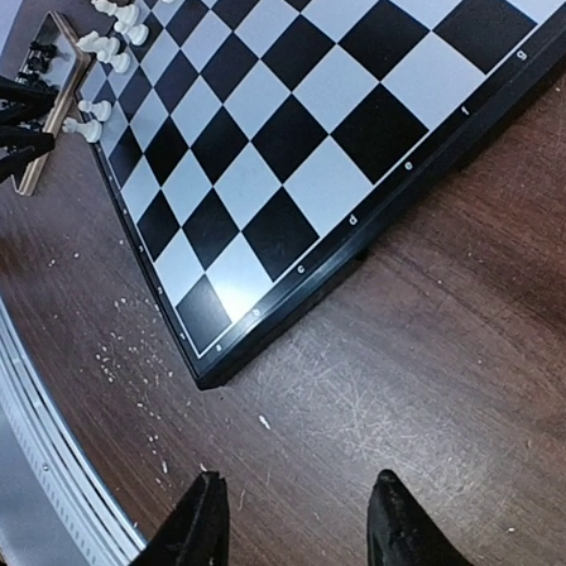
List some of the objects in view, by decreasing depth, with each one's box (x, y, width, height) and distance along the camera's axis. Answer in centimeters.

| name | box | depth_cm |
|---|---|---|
| black chess piece | [25, 54, 24, 19] | 40.9 |
| black chess piece | [29, 40, 28, 21] | 39.7 |
| wooden tray | [13, 11, 78, 185] | 37.1 |
| white chess piece | [62, 117, 40, 26] | 29.2 |
| white chess piece | [78, 100, 34, 23] | 28.8 |
| white chess piece | [96, 51, 35, 22] | 27.1 |
| white chess piece | [77, 30, 43, 27] | 26.9 |
| white chess piece | [114, 20, 35, 27] | 26.2 |

